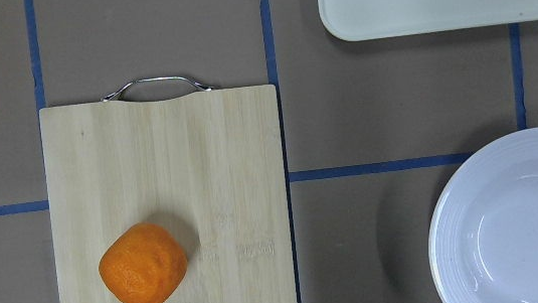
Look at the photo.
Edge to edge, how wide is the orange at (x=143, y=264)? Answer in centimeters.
around 7.1 centimeters
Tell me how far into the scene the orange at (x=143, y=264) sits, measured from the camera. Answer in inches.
around 16.2 inches
